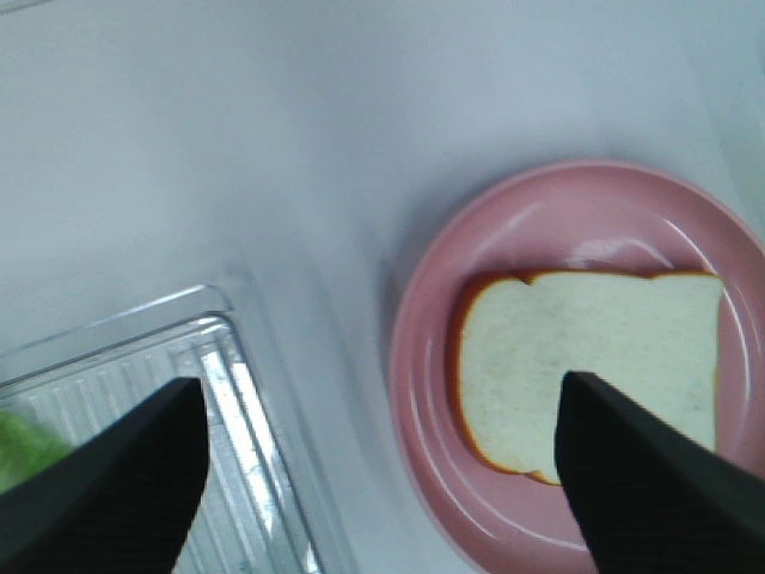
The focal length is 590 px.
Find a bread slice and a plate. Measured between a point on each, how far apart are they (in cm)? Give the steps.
Bread slice: pixel (524, 328), depth ~ 28.1 cm
Plate: pixel (593, 214), depth ~ 30.2 cm
Difference in the image plane ~ 6.9 cm
Depth difference = 30.2 - 28.1 = 2.1 cm
Straight-line distance = sqrt(difference in the image plane**2 + depth difference**2) = sqrt(6.9**2 + 2.1**2) = 7.2 cm
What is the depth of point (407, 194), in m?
0.30
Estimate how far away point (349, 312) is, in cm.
29.6
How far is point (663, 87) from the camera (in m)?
0.32
